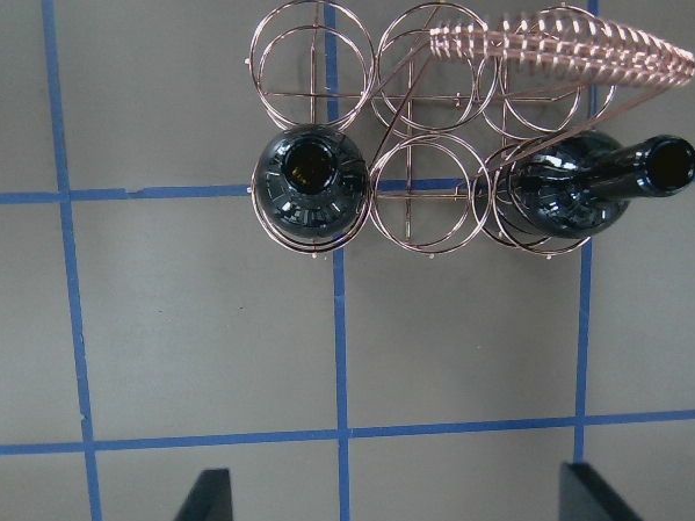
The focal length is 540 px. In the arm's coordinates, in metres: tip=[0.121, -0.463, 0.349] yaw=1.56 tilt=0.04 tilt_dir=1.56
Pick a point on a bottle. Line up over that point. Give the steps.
Bottle: pixel (311, 180)
Going straight down, the gripper lands at: (349, 305)
Gap right in the image ≈ -0.025 m
Gap up in the image ≈ 0.096 m
Image right, in the arm's axes = (cos(yaw), sin(yaw)) = (cos(1.56), sin(1.56)) = (0.011, 1.000)
Image up, in the arm's axes = (-sin(yaw), cos(yaw)) = (-1.000, 0.011)
Move = gap right × image right + gap up × image up = -0.025 × (0.011, 1.000) + 0.096 × (-1.000, 0.011) = (-0.096, -0.024) m
Goal = tip + move = (0.121, -0.463) + (-0.096, -0.024) = (0.025, -0.487) m
Length of the move = √((-0.096)² + (-0.024)²) = 0.099 m
Already lined up (within 0.02 m)? 0.099 ≥ 0.02, so no
